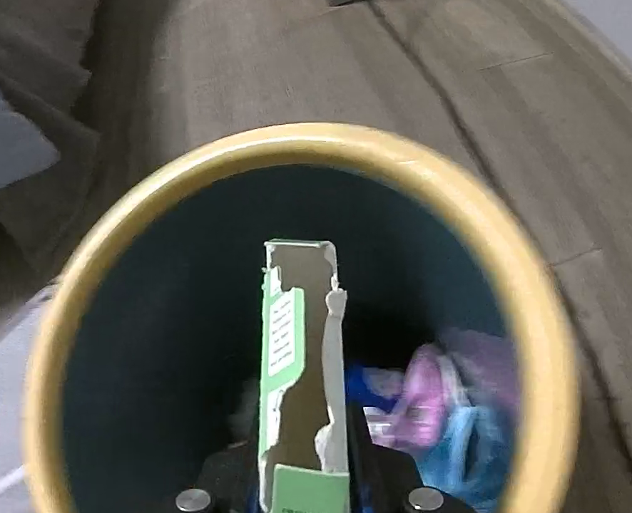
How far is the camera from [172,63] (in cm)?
81.6

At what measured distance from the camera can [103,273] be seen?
0.228 metres

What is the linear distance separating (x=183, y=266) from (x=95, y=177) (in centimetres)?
57.9

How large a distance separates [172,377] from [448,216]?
0.703 feet

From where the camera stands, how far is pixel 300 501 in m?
0.073

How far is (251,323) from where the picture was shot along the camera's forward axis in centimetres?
32.4

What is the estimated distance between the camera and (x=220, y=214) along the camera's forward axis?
24.4 cm

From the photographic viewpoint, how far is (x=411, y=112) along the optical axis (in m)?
0.548

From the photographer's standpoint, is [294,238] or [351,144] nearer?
[351,144]

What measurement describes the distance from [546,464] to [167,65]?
92.8cm

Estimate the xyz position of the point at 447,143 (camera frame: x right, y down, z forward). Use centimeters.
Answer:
(15.9, -14.1, 50.8)

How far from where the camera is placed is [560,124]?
0.470 meters

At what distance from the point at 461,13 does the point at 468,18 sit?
0.017 meters

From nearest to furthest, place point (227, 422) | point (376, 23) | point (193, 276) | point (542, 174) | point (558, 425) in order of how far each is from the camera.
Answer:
point (558, 425) < point (193, 276) < point (227, 422) < point (542, 174) < point (376, 23)

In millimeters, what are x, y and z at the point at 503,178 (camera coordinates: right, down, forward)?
(212, -93, 462)

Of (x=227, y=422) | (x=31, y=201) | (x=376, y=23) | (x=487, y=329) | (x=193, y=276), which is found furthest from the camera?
(x=376, y=23)

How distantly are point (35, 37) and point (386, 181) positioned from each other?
810 mm

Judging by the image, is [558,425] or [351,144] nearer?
[558,425]

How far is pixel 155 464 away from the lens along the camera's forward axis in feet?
0.824

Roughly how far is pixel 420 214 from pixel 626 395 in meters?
0.307

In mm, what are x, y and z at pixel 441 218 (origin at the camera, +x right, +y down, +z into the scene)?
(52, -17, 179)

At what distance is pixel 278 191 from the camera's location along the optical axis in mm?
234

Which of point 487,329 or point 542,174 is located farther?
point 542,174
